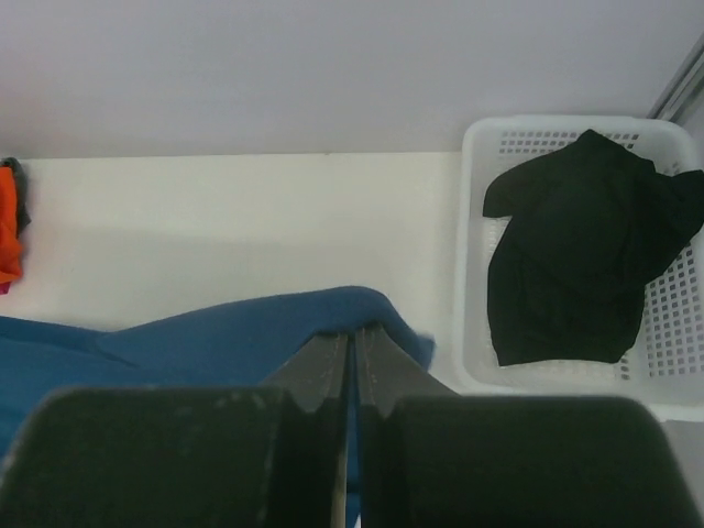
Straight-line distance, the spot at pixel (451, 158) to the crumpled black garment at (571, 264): 0.24 meters.
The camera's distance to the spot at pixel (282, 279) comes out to 0.64 meters.
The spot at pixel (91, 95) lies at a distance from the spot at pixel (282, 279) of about 0.40 meters.
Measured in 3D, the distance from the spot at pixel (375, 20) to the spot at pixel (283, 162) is 0.30 meters.
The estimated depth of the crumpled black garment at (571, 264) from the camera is 0.54 meters.
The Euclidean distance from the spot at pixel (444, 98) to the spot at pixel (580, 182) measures 0.21 meters.
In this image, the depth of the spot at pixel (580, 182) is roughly 0.55 meters.
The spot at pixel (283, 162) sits 0.72 meters from the camera.
